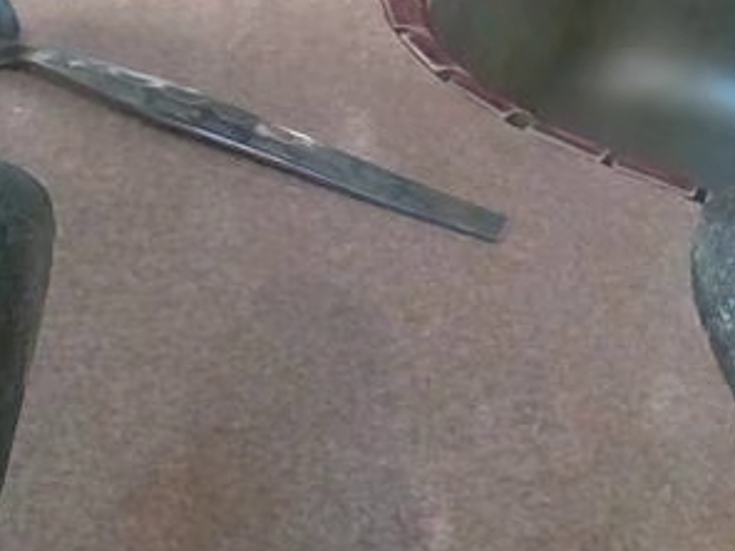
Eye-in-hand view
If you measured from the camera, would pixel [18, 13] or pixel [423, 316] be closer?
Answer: Pixel [423, 316]
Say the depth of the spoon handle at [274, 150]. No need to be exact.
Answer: 20 centimetres
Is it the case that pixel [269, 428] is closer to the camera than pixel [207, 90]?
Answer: Yep
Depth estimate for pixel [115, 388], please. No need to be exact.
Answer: 15 centimetres
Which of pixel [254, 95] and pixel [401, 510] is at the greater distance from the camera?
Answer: Pixel [254, 95]
